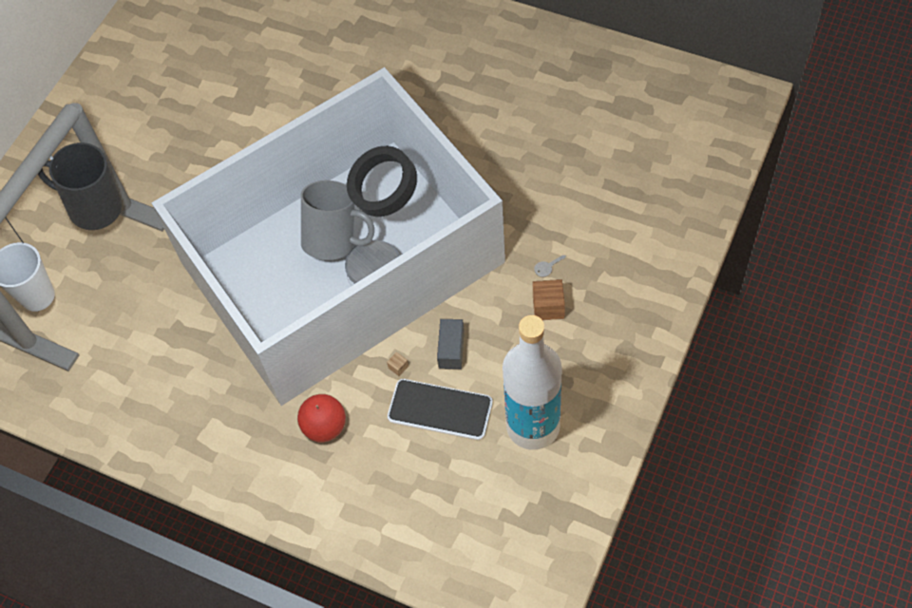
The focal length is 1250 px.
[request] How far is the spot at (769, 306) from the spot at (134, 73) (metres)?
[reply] 1.36 m.
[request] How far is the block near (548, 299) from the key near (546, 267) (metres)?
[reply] 0.09 m.
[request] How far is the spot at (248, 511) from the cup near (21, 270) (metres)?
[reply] 0.49 m.
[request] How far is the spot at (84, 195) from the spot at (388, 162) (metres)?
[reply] 0.49 m.
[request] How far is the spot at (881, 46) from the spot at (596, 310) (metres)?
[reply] 1.47 m.
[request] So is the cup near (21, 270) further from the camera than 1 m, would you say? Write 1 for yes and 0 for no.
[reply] 1
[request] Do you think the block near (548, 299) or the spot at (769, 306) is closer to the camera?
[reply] The block near (548, 299).
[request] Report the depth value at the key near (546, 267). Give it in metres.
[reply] 1.88 m.
